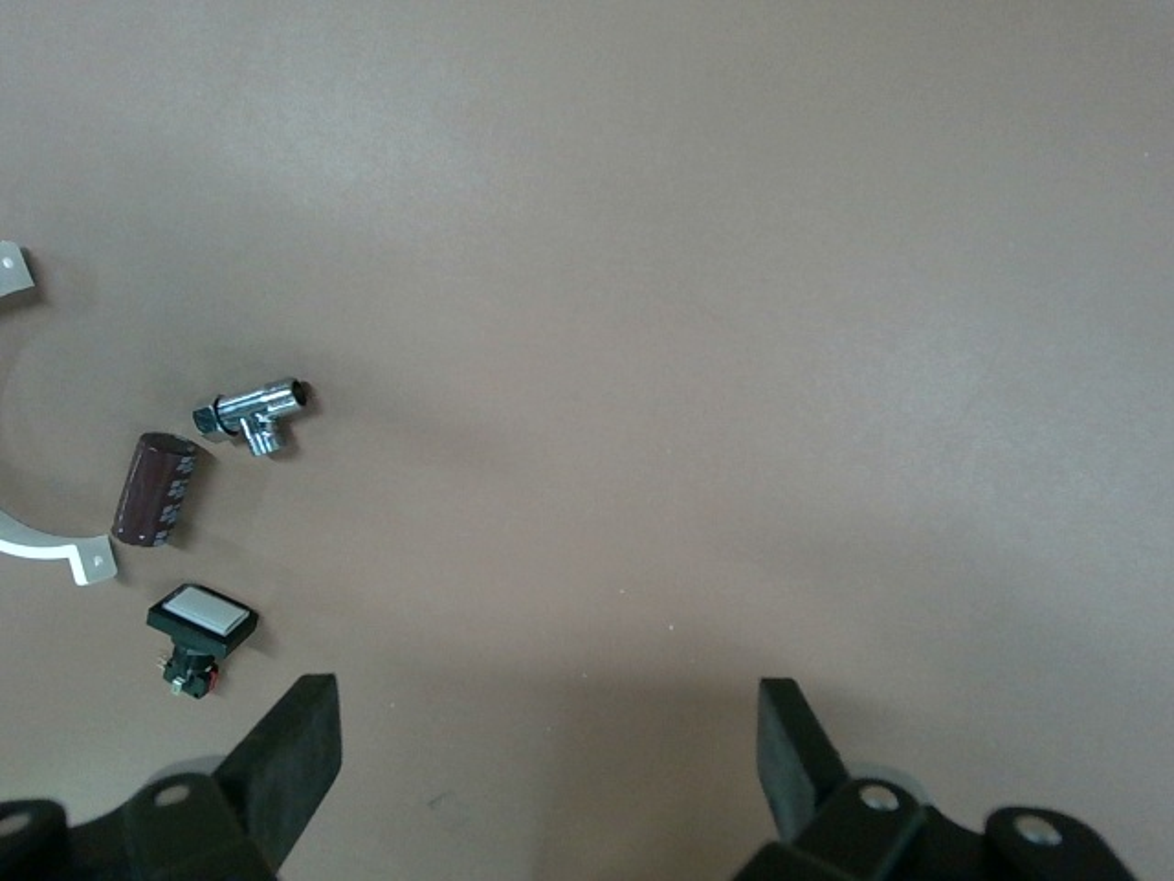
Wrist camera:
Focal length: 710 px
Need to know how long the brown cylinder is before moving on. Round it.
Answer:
0.07 m
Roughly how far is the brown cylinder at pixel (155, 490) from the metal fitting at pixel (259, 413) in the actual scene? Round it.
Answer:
0.08 m
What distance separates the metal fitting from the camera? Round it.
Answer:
0.39 m
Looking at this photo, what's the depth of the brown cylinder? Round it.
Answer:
0.40 m
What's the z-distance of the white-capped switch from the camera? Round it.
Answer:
0.40 m
